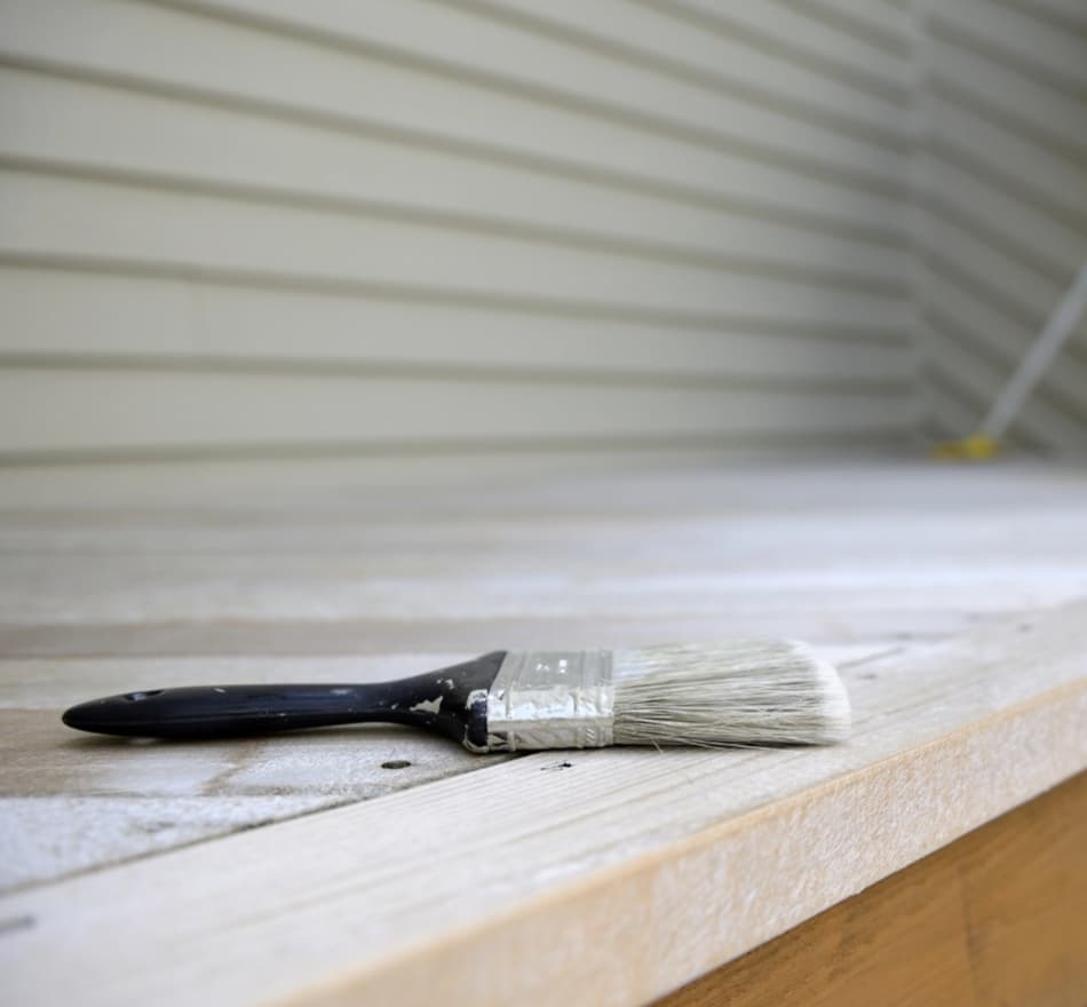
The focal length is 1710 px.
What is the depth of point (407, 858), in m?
0.402
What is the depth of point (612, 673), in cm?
48.6
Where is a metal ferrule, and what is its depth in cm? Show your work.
Pixel: (552, 702)
Edges: (488, 715), (613, 687)
Size in the image = √((613 - 488)² + (715 - 687)²) = 128 px
Real size ≈ 3.6 cm
Depth = focal length · real size / size in the image = 1710 · 3.6 / 128 = 48.1 cm
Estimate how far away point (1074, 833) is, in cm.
59.2
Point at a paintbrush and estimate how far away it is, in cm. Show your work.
Pixel: (526, 703)
Edges: (69, 714), (847, 697)
Size in the image = √((847 - 69)² + (714 - 697)²) = 778 px
Real size ≈ 21.9 cm
Depth = focal length · real size / size in the image = 1710 · 21.9 / 778 = 48.1 cm
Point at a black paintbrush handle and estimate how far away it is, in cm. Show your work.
Pixel: (300, 706)
Edges: (63, 716), (485, 696)
Size in the image = √((485 - 63)² + (716 - 696)²) = 422 px
Real size ≈ 12.2 cm
Depth = focal length · real size / size in the image = 1710 · 12.2 / 422 = 49.4 cm
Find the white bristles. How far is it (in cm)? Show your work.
Pixel: (728, 695)
Edges: (616, 692), (847, 697)
Size in the image = √((847 - 616)² + (697 - 692)²) = 231 px
Real size ≈ 6.4 cm
Depth = focal length · real size / size in the image = 1710 · 6.4 / 231 = 47.4 cm
